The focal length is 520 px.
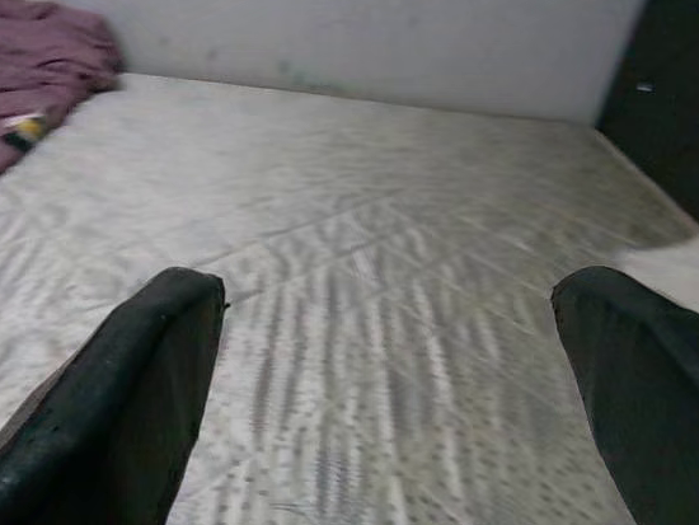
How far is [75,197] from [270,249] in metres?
0.326

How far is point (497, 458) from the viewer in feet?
1.691

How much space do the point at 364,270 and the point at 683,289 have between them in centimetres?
39.9

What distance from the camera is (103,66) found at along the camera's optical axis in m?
1.141

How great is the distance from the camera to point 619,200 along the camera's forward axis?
1.022 metres

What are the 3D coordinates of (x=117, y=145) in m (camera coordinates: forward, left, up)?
(0.957, 0.430, 0.217)

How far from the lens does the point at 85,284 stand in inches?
25.49

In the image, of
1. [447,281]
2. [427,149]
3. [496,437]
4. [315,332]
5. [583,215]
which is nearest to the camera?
[496,437]

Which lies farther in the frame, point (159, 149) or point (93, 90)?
point (93, 90)

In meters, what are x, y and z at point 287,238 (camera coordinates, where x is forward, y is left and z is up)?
(0.777, 0.092, 0.037)

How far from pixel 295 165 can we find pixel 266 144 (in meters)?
0.101

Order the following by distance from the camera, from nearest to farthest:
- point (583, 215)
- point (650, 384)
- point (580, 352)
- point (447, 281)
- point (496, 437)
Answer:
point (650, 384) < point (580, 352) < point (496, 437) < point (447, 281) < point (583, 215)

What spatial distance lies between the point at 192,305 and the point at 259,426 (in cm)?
45.9

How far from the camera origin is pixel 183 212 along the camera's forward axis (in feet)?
2.632

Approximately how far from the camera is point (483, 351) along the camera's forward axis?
636mm

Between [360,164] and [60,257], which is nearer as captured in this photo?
[60,257]

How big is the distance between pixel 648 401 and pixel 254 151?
977mm

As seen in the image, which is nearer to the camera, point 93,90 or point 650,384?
point 650,384

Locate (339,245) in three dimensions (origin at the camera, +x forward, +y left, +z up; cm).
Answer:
(77.8, 1.4, 2.5)

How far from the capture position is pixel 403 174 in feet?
3.275

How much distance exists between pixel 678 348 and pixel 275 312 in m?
0.593

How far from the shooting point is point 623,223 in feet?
3.123

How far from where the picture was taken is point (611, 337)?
8.5cm
